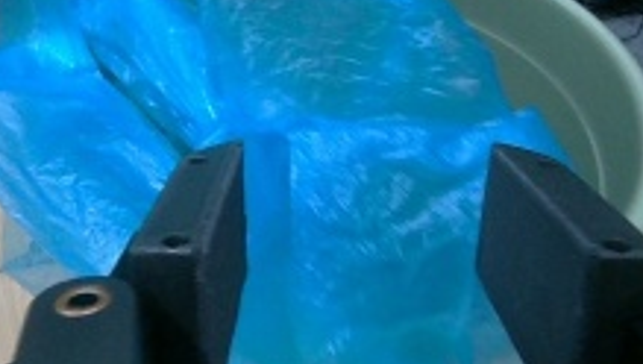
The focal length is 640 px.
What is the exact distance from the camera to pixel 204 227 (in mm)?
76

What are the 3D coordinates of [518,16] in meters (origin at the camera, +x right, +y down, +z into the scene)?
(0.086, -0.073, 0.281)

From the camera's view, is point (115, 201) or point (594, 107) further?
point (594, 107)

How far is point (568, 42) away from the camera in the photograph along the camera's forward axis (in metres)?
0.26

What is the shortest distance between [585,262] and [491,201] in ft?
0.10

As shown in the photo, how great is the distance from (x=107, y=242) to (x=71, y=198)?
1.7 centimetres

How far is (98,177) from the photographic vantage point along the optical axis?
6.98 inches

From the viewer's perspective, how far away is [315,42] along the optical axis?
0.554ft

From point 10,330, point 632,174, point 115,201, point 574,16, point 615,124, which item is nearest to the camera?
point 115,201

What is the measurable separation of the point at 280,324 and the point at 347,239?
0.03 meters

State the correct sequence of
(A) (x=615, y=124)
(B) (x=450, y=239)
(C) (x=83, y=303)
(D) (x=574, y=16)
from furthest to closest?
1. (D) (x=574, y=16)
2. (A) (x=615, y=124)
3. (B) (x=450, y=239)
4. (C) (x=83, y=303)

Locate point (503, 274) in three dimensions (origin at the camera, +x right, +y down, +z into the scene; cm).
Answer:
(2.7, 1.4, 9.7)

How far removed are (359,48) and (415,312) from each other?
2.72 inches

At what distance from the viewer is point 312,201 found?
6.11 inches

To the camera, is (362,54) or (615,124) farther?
(615,124)

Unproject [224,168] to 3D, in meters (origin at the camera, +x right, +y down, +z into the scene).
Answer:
(-0.014, -0.002, 0.093)

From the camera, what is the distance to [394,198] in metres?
0.15

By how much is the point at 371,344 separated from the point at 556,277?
0.268 feet

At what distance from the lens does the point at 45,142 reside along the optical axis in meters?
0.18

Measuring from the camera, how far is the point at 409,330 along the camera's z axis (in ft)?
0.51

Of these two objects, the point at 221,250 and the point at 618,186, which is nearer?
the point at 221,250

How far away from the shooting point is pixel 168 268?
0.07m
